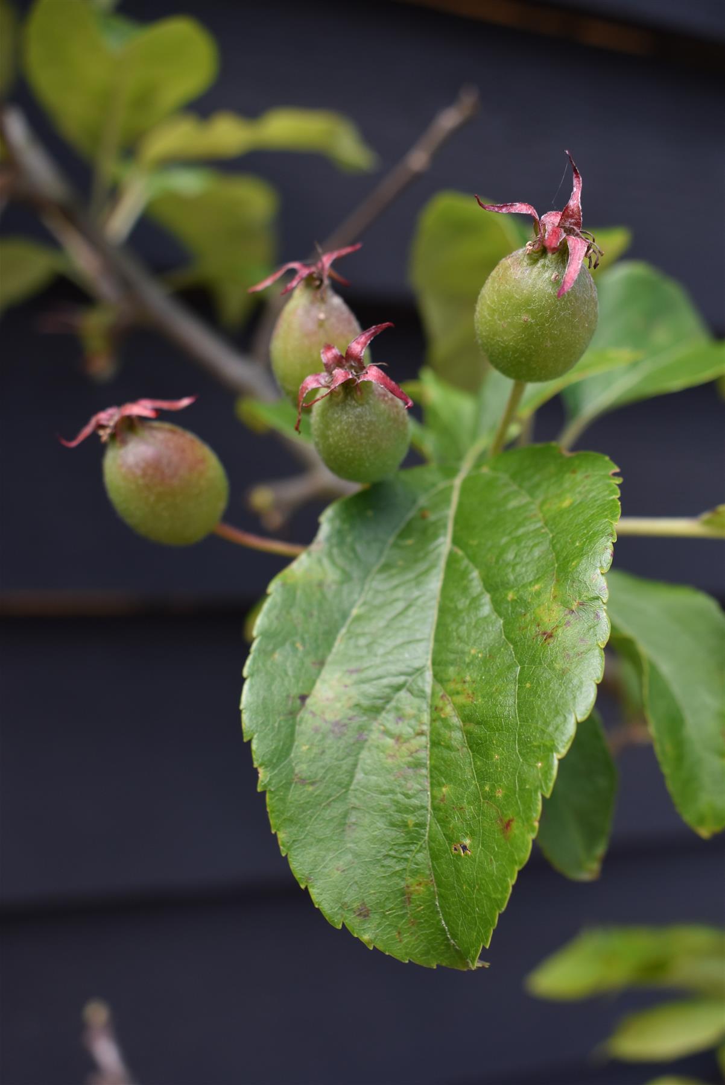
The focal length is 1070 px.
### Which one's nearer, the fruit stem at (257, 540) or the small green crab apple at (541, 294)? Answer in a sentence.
Looking at the fruit stem at (257, 540) and the small green crab apple at (541, 294), the camera sits closer to the small green crab apple.

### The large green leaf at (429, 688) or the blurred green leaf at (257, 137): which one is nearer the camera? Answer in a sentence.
Of the large green leaf at (429, 688) and the blurred green leaf at (257, 137), the one in front from the camera's view is the large green leaf.

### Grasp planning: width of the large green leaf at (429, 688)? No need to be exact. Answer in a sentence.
The real width of the large green leaf at (429, 688) is roughly 4 cm.

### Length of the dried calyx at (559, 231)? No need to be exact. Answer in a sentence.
At full length, the dried calyx at (559, 231) measures close to 2 cm.

